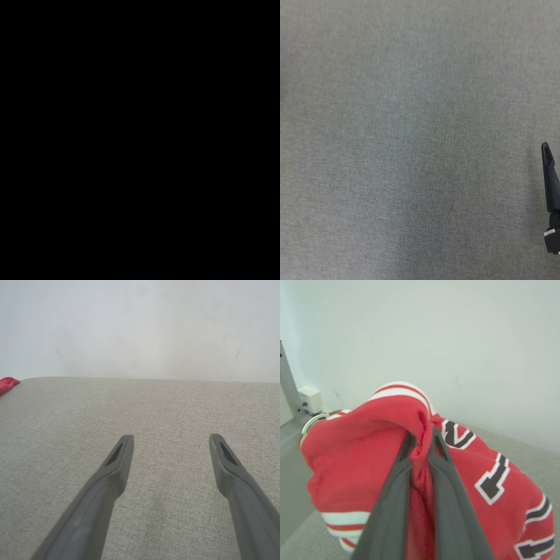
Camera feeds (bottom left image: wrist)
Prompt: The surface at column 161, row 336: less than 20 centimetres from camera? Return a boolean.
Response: False

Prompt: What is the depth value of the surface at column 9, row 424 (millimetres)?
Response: Approximately 312 millimetres.

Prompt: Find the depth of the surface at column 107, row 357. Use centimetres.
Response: Approximately 57.6 centimetres.

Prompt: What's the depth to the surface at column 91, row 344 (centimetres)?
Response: Approximately 57.9 centimetres.

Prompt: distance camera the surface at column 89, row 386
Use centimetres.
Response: Approximately 38.5 centimetres.

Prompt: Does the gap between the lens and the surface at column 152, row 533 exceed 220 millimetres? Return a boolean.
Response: False

